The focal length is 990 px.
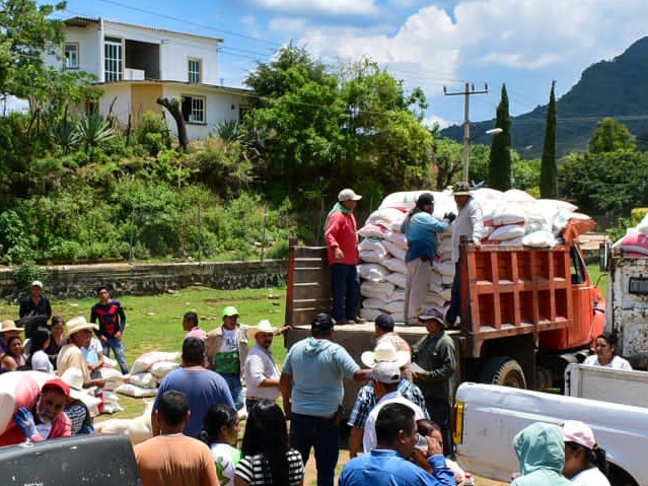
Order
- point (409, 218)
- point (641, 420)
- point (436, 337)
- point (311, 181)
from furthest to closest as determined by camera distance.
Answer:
point (311, 181) → point (409, 218) → point (436, 337) → point (641, 420)

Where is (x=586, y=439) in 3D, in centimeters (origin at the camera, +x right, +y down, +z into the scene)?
(130, 99, 510)

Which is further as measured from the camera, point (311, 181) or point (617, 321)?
point (311, 181)

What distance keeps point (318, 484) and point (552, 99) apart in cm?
5491

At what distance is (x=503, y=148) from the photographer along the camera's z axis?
2077 inches

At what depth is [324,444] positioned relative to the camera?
7.80 meters

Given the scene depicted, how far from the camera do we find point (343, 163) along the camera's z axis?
137 ft

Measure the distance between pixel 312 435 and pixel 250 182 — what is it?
33314 millimetres

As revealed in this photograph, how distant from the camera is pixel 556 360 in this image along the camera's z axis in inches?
518

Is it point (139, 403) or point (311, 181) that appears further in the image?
point (311, 181)

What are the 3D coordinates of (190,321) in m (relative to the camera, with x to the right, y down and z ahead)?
(-1.38, 0.80, 10.07)

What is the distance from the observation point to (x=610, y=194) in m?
65.8

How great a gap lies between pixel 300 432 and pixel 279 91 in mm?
38821

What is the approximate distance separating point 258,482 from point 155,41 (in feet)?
161

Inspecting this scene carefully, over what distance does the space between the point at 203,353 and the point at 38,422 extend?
135cm

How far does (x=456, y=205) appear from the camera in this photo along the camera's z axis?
1131 centimetres

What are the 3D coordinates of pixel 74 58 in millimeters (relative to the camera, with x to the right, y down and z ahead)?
(-12892, -9523, 50903)

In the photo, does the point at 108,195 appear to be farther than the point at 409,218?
Yes

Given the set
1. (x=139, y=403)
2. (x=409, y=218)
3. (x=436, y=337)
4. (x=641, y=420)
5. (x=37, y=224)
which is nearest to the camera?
(x=641, y=420)

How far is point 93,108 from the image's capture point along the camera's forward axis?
4056 centimetres

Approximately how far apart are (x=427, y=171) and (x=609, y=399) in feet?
124

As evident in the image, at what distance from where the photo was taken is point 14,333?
391 inches

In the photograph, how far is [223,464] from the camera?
5932mm
